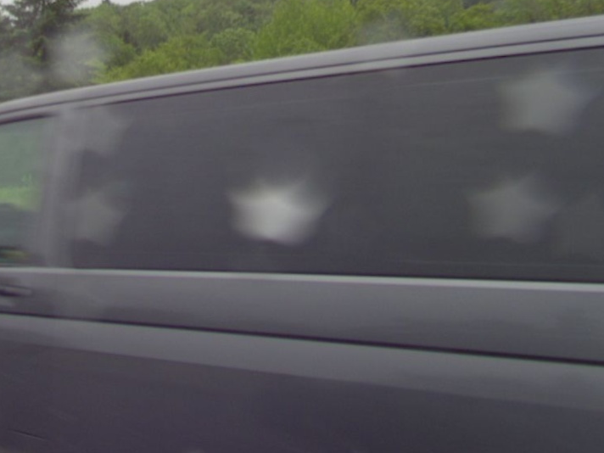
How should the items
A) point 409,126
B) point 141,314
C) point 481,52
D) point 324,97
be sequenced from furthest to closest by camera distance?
1. point 324,97
2. point 481,52
3. point 409,126
4. point 141,314

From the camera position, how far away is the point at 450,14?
58.4m

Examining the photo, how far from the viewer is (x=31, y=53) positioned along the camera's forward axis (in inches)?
2380

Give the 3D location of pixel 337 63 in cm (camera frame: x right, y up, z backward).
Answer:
(206, 1013, -5586)

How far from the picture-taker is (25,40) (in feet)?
195

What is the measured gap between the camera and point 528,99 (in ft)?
196

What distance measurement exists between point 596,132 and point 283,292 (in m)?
42.0

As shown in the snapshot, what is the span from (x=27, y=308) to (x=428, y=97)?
45959 millimetres

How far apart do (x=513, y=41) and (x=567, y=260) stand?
7081cm

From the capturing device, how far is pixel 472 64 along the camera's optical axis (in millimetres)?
55632

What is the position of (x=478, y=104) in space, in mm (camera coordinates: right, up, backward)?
(9930, 7011, -53601)

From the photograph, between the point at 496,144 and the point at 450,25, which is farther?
the point at 450,25

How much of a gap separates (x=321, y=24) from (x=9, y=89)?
988 inches

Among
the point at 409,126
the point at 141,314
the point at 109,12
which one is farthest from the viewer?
the point at 409,126

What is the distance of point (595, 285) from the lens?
213cm

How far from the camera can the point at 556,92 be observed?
62.4 m

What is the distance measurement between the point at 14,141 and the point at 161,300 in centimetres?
5252

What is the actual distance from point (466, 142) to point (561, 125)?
27.6 feet

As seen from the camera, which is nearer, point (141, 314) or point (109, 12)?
point (109, 12)

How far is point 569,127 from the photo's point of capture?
50.0 metres

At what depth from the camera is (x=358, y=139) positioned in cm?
5383

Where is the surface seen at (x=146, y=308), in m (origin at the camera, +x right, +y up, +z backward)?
(-1.43, -0.75, -7.79)

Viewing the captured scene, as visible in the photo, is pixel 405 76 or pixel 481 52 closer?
pixel 405 76
